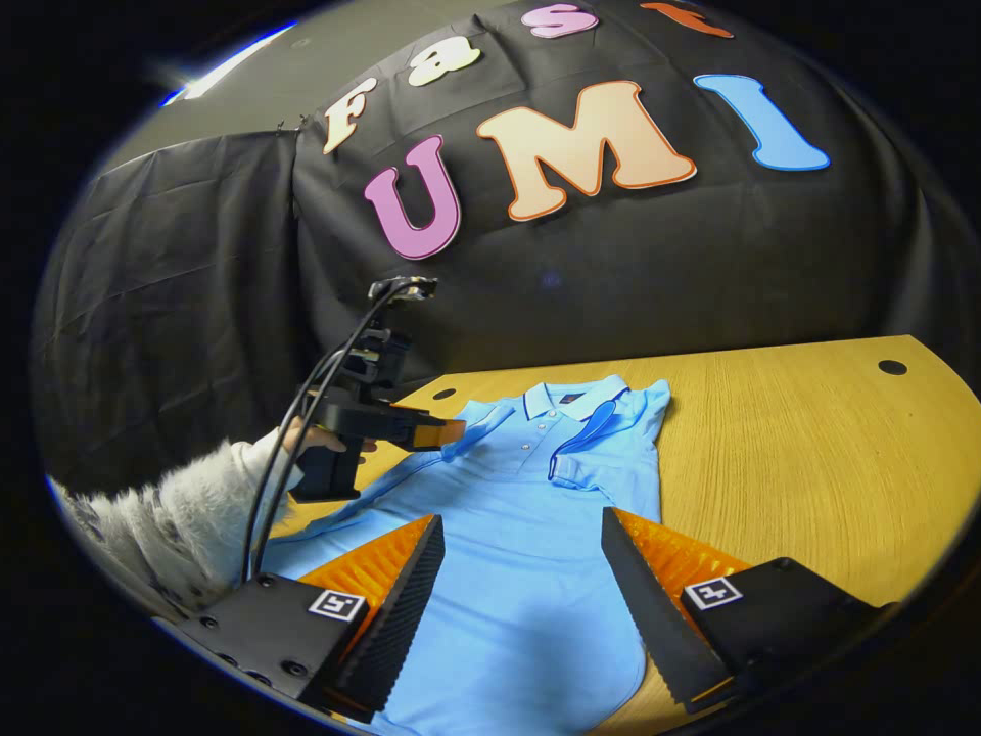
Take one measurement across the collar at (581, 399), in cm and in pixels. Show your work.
True size ≈ 14.9 cm
Edges: (525, 406), (619, 395)
Size in pixels = sqrt((619 - 525)^2 + (406 - 395)^2) = 95 px
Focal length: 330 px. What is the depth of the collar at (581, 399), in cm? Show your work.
Depth = focal length * true size / size in pixels = 330 * 14.9 / 95 = 51.8 cm
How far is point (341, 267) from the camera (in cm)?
83.1
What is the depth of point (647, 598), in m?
0.075
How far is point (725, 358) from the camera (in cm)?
48.1
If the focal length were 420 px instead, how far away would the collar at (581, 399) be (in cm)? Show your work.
Depth = focal length * true size / size in pixels = 420 * 14.9 / 95 = 65.9 cm
